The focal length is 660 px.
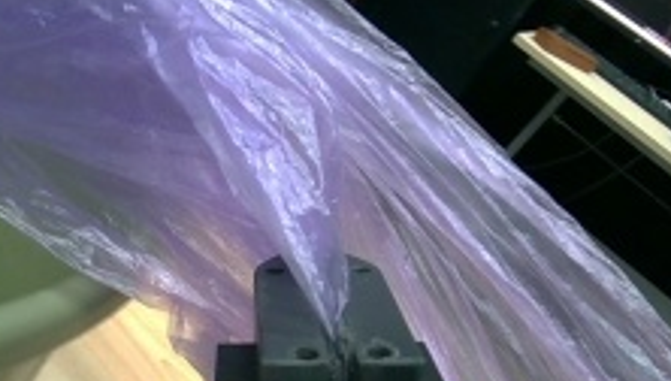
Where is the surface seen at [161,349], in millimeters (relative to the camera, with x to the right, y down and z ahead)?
(-105, 96, 384)

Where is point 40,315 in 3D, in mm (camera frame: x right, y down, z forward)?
(-48, 20, 102)

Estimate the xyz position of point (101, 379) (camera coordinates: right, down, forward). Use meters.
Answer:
(-0.129, 0.104, 0.342)

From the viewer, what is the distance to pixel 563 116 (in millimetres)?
1883

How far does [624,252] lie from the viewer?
6.530ft

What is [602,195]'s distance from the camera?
198.9cm

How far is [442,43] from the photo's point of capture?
1.770m

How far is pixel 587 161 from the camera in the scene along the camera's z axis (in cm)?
198.2

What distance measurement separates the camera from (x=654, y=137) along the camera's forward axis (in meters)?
1.456

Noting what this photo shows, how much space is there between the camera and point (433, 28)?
181.0cm

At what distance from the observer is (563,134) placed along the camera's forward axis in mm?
1936

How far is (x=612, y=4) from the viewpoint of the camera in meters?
1.747
